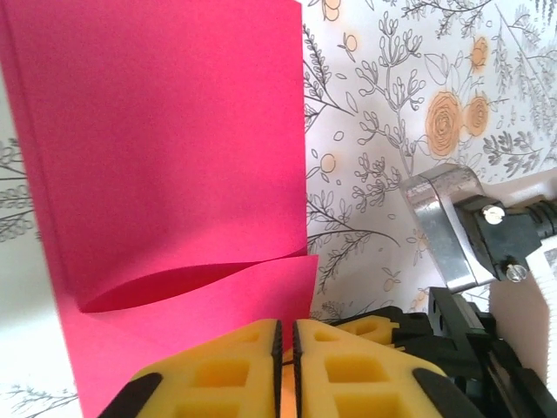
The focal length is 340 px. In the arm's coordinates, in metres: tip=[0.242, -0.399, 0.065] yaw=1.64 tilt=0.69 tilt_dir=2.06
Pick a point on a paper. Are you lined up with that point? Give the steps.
Paper: pixel (174, 157)
Going straight down, the gripper lands at: (214, 281)
Offset right in the image ≈ -0.012 m
Offset up in the image ≈ 0.048 m
Image right, in the arm's axes = (cos(yaw), sin(yaw)) = (cos(1.64), sin(1.64)) = (-0.069, 0.998)
Image up, in the arm's axes = (-sin(yaw), cos(yaw)) = (-0.998, -0.069)
Move = offset right * image right + offset up * image up = -0.012 * (-0.069, 0.998) + 0.048 * (-0.998, -0.069) = (-0.047, -0.015) m
Goal = tip + move = (0.242, -0.399) + (-0.047, -0.015) = (0.195, -0.414) m
Distance to move = sqrt((-0.047)^2 + (-0.015)^2) = 0.049 m
Lined up (within 0.02 m)? 0.049 >= 0.02, so no
